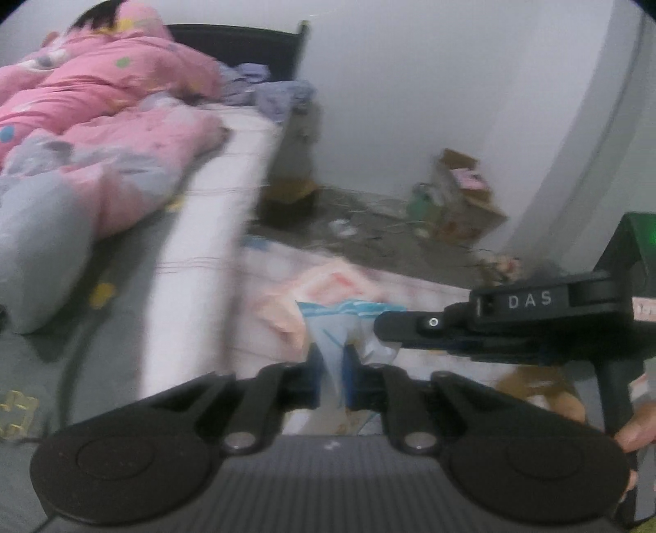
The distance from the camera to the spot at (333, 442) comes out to 2.3 inches.
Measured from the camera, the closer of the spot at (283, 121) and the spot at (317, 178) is the spot at (283, 121).
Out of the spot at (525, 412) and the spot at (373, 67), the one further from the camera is the spot at (373, 67).
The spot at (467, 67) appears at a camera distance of 52.6 inches.
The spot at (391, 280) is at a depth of 23.7 inches.
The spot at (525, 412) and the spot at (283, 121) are 50.2 inches apart.
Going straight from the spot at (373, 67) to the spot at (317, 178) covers 31.3 inches.
